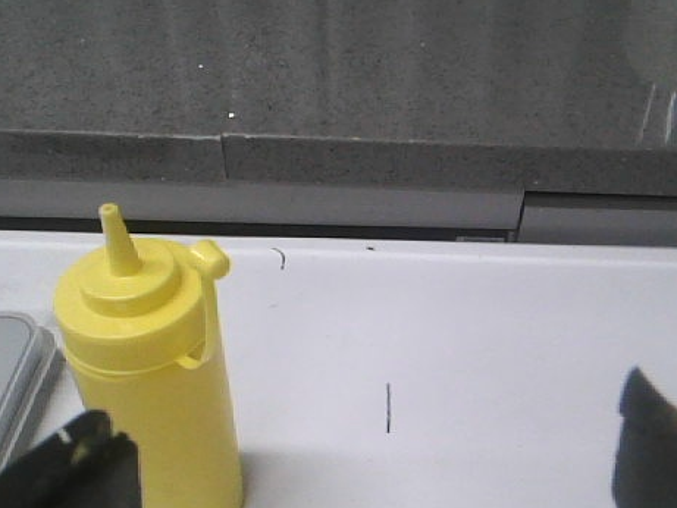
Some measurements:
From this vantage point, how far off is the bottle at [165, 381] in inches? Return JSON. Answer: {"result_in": 11.3}
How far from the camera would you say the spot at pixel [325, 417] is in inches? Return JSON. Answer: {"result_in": 17.3}
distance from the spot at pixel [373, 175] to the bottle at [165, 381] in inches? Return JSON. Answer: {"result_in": 10.9}
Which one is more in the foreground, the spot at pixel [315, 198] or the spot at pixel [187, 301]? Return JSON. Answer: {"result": "spot at pixel [187, 301]"}
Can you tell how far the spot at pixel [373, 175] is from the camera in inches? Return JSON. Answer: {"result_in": 20.7}
